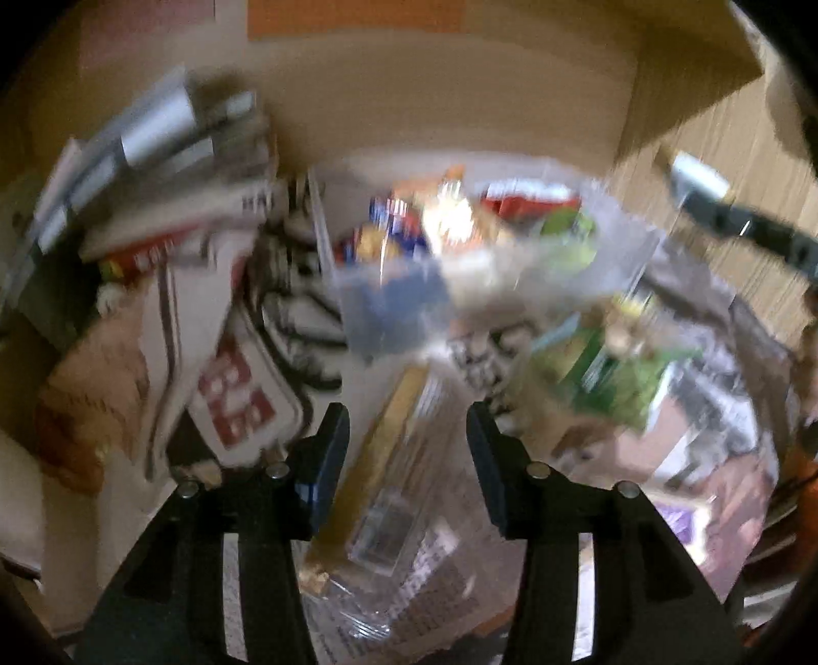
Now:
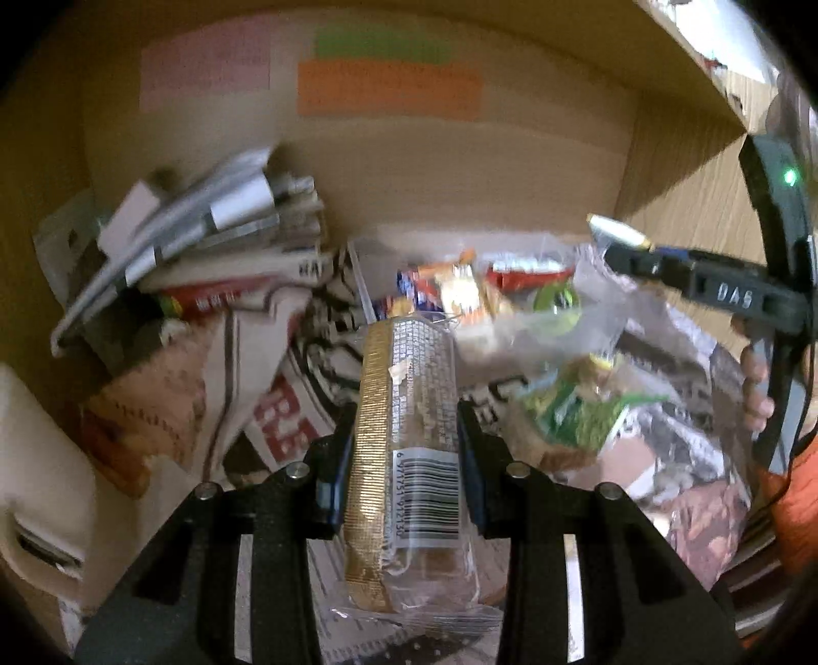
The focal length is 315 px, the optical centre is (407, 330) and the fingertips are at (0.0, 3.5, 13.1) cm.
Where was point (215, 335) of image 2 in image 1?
[148, 296]
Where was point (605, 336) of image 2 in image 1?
[624, 275]
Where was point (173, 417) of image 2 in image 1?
[118, 399]
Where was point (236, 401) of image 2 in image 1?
[179, 373]
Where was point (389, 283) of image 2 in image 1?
[360, 215]
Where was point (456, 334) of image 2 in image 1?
[444, 272]
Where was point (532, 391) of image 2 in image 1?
[547, 345]
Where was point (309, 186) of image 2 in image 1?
[252, 105]
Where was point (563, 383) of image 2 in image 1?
[588, 339]
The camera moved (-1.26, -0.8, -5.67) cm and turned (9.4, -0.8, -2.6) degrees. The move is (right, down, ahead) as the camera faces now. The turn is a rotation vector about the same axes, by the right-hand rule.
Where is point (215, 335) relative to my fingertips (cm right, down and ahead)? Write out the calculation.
In image 1: (148, 296)
Lens distortion: too large to triangulate
Estimated depth ≈ 20.7 cm
Right of the camera ≈ -14.6 cm
Down from the camera ≈ 0.4 cm
Offset = (right, down, depth) - fingertips = (-14.6, 0.4, 20.7) - (0.0, 3.5, 13.1) = (-14.6, -3.1, 7.6) cm
Between the fingers? no
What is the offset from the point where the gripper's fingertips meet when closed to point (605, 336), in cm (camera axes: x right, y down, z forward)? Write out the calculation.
In image 1: (624, 275)
Lens distortion: too large to triangulate
Estimated depth ≈ 27.4 cm
Right of the camera ≈ 20.0 cm
Down from the camera ≈ 0.6 cm
Offset = (right, down, depth) - fingertips = (20.0, 0.6, 27.4) - (0.0, 3.5, 13.1) = (20.0, -2.9, 14.3) cm
Between the fingers? no
